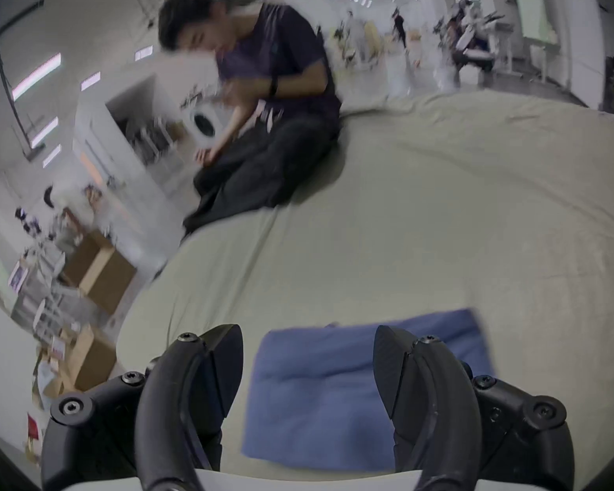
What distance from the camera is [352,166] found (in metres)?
0.60

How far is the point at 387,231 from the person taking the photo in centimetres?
38.1

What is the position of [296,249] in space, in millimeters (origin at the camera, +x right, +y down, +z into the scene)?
(-22, 8, 461)

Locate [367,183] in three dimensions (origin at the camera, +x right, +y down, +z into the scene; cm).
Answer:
(14.8, -14.9, 51.5)

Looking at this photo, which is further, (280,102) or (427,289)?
(280,102)

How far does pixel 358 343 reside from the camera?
10.27 inches

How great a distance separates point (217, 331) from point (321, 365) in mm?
202

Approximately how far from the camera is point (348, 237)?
419 mm

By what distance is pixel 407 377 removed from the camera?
2.97 inches

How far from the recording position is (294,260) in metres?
0.44

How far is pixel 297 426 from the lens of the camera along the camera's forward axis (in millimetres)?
210

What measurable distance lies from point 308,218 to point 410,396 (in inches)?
18.48

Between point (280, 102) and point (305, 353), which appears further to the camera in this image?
point (280, 102)

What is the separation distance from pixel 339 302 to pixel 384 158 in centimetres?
43.5

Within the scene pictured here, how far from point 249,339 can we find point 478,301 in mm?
348

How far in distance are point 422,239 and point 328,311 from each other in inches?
7.50

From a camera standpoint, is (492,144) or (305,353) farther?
(492,144)

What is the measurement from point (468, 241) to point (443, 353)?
0.30m

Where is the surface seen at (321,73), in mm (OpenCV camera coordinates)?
(45, -528, 552)

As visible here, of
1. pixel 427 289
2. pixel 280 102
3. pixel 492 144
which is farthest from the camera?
pixel 280 102

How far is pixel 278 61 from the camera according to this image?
1.686 ft

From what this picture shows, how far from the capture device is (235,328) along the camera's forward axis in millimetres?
114

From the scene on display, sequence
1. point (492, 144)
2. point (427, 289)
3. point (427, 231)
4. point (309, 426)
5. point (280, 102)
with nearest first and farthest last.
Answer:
point (309, 426), point (427, 289), point (427, 231), point (492, 144), point (280, 102)
